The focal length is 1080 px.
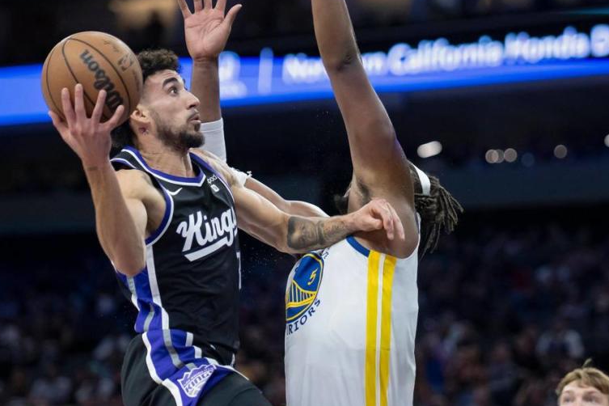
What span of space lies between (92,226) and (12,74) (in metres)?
4.99

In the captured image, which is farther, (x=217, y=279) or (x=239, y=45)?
(x=239, y=45)

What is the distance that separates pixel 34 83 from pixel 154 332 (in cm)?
1256

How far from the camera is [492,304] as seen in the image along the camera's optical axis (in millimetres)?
13913

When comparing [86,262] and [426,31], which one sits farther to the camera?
[86,262]

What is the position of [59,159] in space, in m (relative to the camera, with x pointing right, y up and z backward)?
(-4.70, 0.83, -20.84)

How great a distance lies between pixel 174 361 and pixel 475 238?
13915mm

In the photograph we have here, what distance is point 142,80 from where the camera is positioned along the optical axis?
3.98 meters

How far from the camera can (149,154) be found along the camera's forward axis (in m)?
4.11

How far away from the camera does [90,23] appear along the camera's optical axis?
19.4m

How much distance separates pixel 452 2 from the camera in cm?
1534

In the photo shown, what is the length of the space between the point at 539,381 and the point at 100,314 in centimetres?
741

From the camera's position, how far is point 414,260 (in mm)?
4177

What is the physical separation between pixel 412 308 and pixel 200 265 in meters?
0.83

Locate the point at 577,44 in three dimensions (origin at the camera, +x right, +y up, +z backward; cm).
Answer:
(324, 188, -1272)

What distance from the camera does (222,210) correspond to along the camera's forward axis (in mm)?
4089

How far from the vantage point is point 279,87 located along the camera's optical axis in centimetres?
1433

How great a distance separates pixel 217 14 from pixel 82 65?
1255 millimetres

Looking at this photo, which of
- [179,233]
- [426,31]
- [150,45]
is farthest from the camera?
[150,45]

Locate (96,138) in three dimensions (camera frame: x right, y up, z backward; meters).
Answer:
(-0.64, 0.20, -3.34)

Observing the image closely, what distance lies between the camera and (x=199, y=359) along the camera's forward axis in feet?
12.6

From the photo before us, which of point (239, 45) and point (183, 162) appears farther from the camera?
point (239, 45)

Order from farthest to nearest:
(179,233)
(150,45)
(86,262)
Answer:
1. (86,262)
2. (150,45)
3. (179,233)
